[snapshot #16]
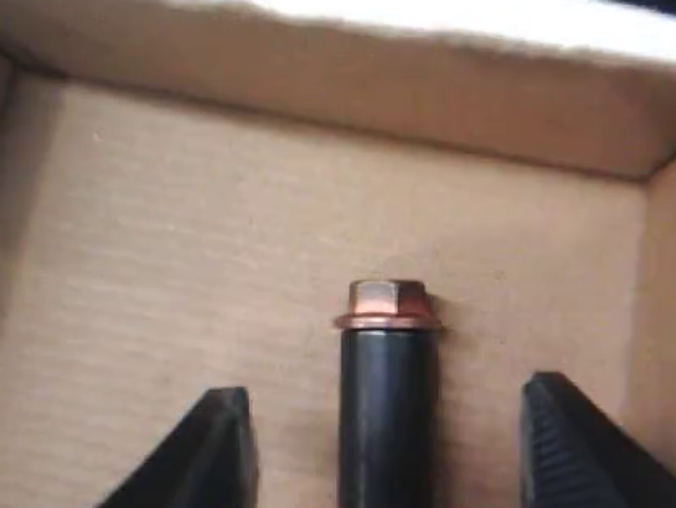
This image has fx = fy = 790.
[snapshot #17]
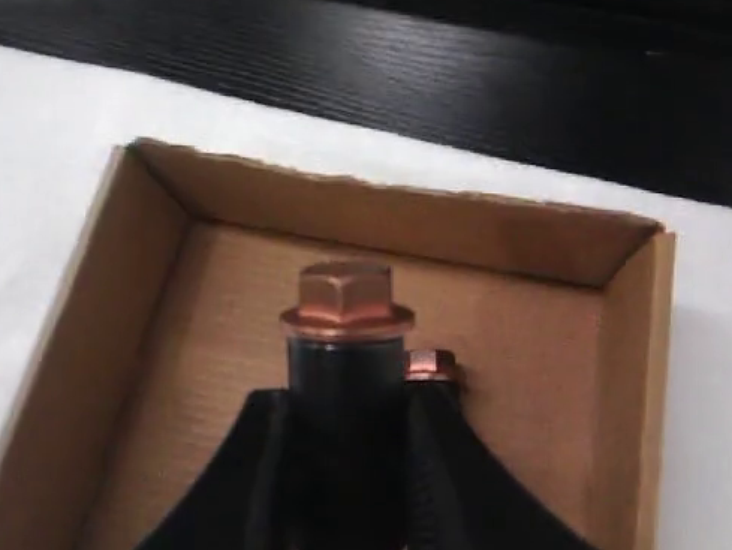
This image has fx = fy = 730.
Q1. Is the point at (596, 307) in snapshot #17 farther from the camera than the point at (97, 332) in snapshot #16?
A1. Yes

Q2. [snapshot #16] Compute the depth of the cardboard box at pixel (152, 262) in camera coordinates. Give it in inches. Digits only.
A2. 6.5

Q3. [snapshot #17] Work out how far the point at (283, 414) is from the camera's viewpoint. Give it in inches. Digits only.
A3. 4.5

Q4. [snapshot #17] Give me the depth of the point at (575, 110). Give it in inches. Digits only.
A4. 11.7

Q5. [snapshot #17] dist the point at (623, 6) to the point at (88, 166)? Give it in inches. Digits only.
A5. 9.3

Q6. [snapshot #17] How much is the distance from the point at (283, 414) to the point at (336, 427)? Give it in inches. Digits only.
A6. 0.5

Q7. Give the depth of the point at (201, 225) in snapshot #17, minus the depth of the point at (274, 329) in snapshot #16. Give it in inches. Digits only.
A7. 4.9

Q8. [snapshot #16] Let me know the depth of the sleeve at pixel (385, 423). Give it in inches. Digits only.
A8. 6.0

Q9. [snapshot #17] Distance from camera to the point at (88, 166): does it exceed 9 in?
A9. Yes

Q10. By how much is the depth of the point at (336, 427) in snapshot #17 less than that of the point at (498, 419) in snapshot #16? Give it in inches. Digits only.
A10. 2.1

